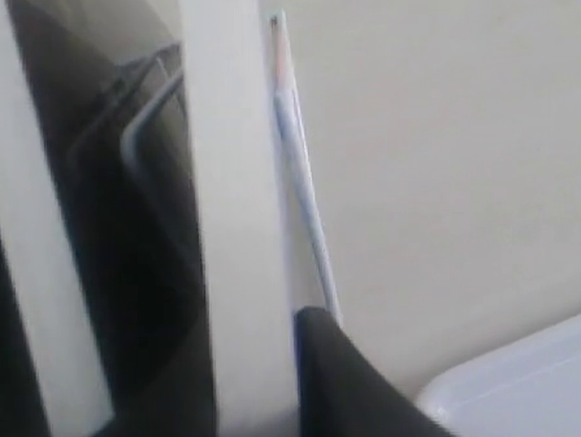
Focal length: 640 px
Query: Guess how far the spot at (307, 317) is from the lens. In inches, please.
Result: 4 in
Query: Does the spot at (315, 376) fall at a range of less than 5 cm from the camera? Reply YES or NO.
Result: NO
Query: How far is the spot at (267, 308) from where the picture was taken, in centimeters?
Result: 9 cm
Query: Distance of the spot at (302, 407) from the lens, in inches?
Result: 4 in
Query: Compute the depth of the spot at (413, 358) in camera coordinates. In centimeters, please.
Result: 30 cm
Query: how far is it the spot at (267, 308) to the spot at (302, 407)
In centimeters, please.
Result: 2 cm
